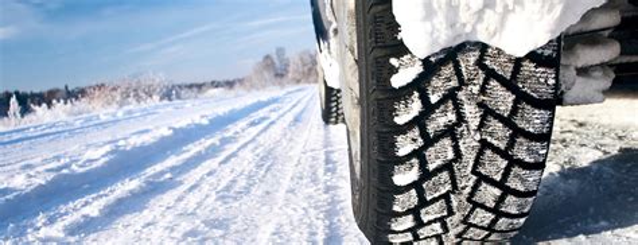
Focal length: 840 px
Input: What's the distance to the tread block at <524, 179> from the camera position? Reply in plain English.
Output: 88.3 centimeters, roughly.
